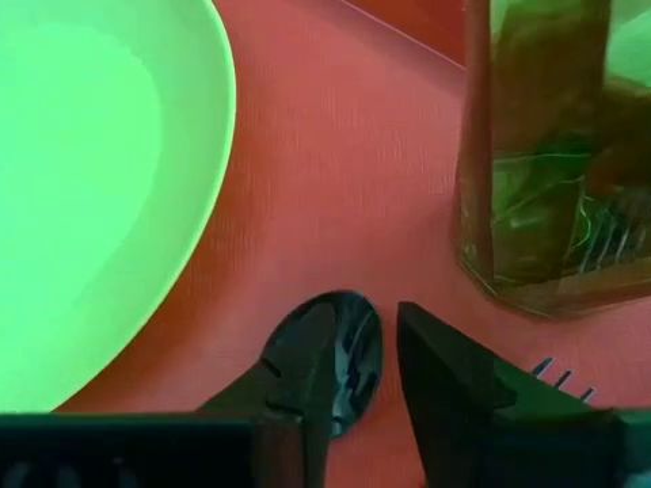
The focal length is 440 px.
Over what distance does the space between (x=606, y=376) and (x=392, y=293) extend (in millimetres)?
70

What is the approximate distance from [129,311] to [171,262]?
0.022 metres

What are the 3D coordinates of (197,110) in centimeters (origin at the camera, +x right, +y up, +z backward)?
(-5.1, 5.4, -17.7)

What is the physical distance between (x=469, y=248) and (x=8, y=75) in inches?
9.30

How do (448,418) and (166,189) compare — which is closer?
(448,418)

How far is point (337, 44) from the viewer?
0.194 metres

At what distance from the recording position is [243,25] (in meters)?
0.208

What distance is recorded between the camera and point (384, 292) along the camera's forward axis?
0.504 ft

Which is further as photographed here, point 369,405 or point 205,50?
point 205,50

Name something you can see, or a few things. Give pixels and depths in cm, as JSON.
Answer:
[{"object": "dark spoon", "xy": [347, 344], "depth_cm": 13.9}]

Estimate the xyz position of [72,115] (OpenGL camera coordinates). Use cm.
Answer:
(-11.7, 5.9, -20.3)

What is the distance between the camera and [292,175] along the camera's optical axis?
0.576ft

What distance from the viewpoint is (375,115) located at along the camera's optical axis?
0.178 m

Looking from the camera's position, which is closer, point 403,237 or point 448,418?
point 448,418

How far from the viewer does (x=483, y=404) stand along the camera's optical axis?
0.061m

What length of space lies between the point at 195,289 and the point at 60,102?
121mm

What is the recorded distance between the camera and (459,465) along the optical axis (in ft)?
0.227

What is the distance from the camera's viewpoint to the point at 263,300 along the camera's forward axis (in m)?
0.161
